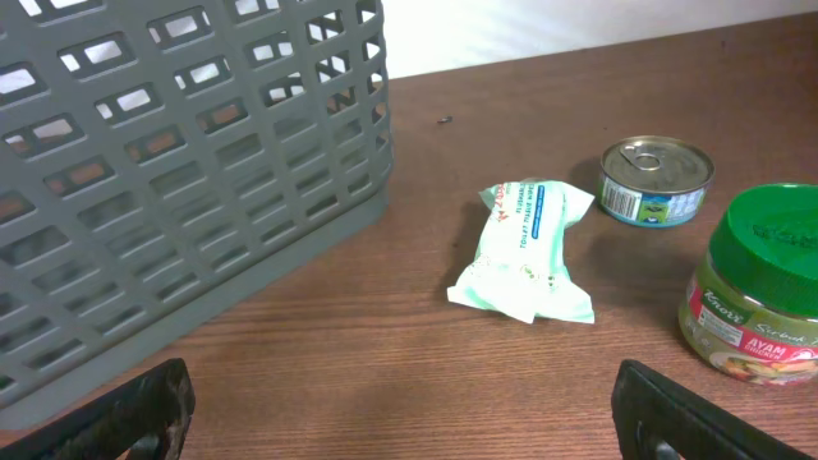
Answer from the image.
How should I move, left or right, to get my gripper in line with the pale green packet?

Right

Can you confirm the tin can @ column 657, row 170 lies to the right of the end effector? Reply YES or NO.

YES

Is the green-lidded jar on the gripper's right or left side?

Right

